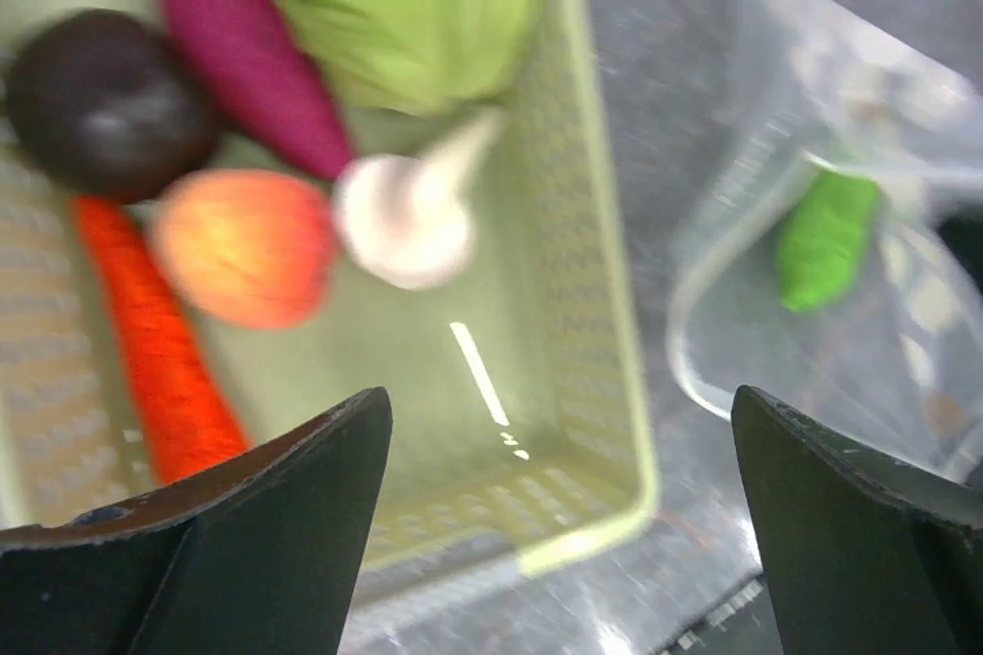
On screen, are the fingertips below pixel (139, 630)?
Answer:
No.
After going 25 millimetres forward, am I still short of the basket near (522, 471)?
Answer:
Yes
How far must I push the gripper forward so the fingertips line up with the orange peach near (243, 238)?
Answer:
7.5 centimetres in the pointing direction.
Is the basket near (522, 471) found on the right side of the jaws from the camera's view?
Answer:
No
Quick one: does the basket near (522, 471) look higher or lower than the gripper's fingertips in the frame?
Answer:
In the frame, the basket near (522, 471) appears lower than the gripper's fingertips.
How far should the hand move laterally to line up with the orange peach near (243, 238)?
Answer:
My estimate is 11.1 centimetres to the left.
